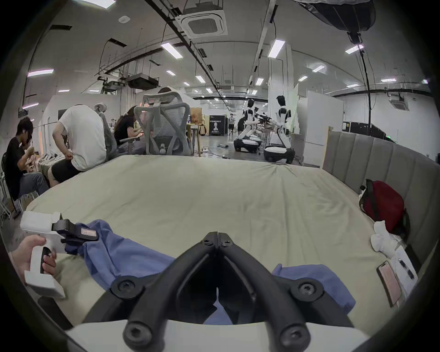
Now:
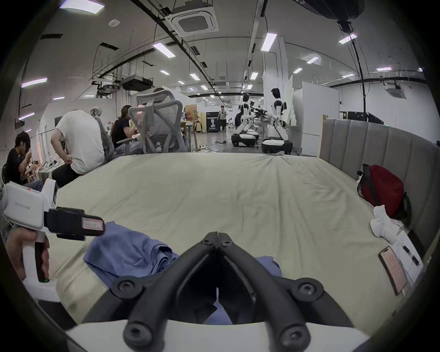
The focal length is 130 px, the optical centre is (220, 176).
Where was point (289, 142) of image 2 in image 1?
[291, 151]
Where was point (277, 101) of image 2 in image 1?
[282, 109]
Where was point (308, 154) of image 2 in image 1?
[310, 163]
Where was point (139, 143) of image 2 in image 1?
[142, 143]
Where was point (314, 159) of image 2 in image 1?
[317, 171]
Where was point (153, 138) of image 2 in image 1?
[157, 138]
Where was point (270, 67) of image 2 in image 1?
[276, 74]
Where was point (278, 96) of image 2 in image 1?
[283, 104]
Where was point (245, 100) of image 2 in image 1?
[249, 105]
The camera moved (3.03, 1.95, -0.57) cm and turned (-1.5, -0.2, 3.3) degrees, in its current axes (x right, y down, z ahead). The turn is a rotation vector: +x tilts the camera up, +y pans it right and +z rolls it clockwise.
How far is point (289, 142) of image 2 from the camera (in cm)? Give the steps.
Same point in image 1: (291, 151)
Lens distortion: too large to triangulate
Estimated depth ≈ 247.9 cm
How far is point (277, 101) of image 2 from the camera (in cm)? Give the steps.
Same point in image 1: (282, 109)
Lens distortion: too large to triangulate
Estimated depth ≈ 226.0 cm
